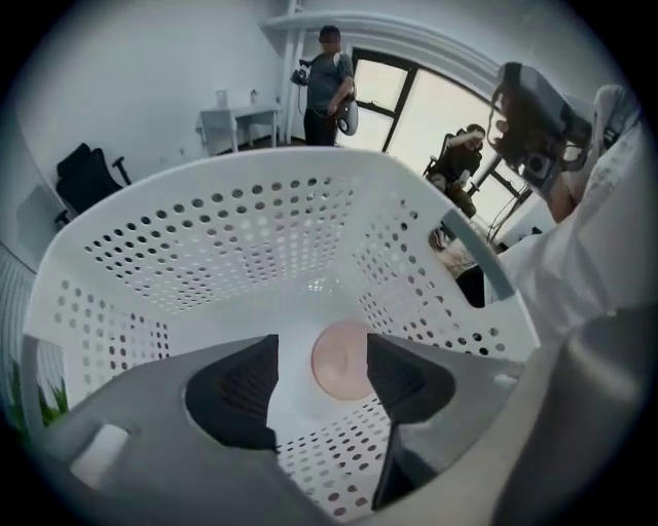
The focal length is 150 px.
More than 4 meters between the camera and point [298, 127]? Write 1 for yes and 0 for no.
0
